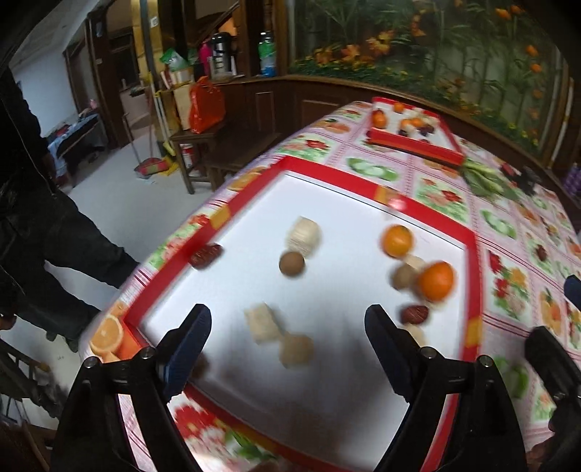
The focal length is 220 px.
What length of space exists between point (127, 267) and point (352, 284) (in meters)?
0.889

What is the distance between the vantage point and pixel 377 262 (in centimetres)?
20.2

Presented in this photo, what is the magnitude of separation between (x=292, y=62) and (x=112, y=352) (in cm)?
154.2

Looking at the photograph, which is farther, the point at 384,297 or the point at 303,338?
the point at 384,297

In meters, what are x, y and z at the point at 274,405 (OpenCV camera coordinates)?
(-0.009, 0.110, 0.126)

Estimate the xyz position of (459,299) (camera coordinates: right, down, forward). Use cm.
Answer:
(17.2, 5.4, 17.2)

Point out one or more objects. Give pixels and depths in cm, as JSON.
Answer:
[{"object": "pale block", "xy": [303, 235], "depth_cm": 18.8}]

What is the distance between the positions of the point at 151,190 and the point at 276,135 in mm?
1193

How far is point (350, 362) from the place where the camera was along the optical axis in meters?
0.145

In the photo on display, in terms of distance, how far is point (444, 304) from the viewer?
17.0cm

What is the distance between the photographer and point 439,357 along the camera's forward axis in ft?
0.203

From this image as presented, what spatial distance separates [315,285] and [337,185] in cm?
13.9

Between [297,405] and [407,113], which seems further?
[407,113]

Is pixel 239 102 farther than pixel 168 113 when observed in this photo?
No

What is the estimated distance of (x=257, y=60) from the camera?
3.476ft

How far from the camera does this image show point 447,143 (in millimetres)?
394

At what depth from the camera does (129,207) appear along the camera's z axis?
148.6cm

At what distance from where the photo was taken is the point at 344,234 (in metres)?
0.223
